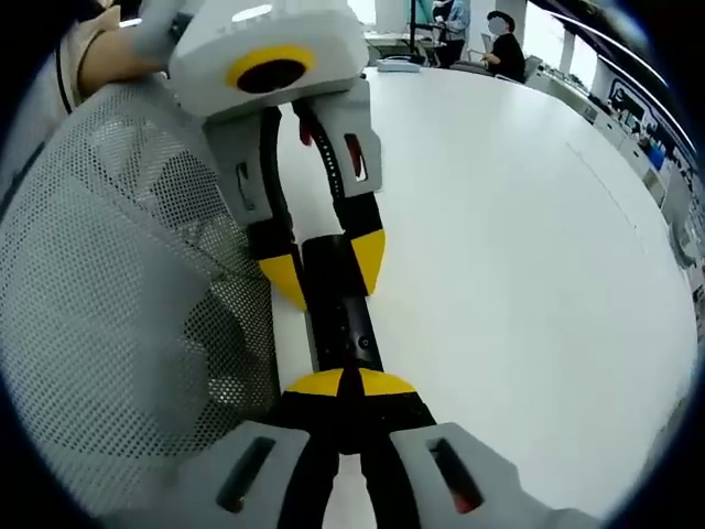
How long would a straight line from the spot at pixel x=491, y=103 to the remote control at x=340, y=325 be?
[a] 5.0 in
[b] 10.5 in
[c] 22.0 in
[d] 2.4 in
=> c
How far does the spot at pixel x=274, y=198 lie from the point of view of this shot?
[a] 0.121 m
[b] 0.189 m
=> a
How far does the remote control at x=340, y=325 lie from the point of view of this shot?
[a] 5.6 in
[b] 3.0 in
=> a
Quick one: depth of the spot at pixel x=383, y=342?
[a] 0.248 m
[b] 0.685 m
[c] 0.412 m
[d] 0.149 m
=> d
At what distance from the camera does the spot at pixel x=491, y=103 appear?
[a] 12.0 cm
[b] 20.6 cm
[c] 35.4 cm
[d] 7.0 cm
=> c
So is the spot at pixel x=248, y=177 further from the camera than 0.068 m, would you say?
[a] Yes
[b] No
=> a
